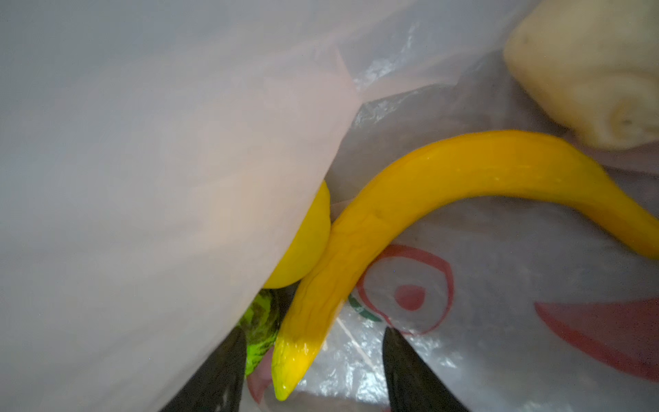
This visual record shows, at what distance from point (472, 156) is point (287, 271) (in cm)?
9.9

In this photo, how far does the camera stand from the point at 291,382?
5.02 inches

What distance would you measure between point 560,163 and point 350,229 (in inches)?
3.54

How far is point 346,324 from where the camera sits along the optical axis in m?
0.138

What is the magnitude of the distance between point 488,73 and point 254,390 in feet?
0.760

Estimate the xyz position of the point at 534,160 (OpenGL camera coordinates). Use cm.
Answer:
(9.1, 1.8, -9.6)

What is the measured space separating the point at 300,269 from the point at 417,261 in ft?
0.212

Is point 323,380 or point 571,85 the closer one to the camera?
point 571,85

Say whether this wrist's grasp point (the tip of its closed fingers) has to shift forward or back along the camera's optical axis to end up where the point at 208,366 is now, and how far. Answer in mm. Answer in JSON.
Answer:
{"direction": "back", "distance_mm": 24}

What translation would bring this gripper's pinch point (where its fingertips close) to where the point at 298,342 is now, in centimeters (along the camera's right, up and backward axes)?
(-0.9, -1.9, -3.1)

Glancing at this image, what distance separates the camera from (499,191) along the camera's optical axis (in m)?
0.102

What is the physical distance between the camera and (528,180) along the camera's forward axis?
9.7 centimetres

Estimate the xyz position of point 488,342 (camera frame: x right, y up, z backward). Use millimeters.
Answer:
(83, -62, -110)

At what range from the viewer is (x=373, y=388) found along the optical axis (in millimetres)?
128

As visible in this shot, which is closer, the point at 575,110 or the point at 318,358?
the point at 575,110

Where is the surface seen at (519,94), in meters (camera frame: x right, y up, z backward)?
(0.104, 0.053, -0.117)

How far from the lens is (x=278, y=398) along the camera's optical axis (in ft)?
0.437

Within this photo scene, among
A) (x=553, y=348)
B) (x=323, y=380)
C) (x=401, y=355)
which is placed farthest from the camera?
(x=323, y=380)

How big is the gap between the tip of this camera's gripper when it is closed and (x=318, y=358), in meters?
0.061

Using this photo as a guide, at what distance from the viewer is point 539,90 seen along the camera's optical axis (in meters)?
0.100

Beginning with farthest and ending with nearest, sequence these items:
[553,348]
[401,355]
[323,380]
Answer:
[323,380] > [553,348] > [401,355]

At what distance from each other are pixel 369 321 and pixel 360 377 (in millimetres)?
30

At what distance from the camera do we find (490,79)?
0.123 meters

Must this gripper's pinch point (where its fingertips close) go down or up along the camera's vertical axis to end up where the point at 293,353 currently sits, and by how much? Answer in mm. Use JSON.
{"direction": "down", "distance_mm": 25}

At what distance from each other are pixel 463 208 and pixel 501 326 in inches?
2.14

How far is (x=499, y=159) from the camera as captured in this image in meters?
0.099

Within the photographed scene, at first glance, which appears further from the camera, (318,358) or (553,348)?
(318,358)
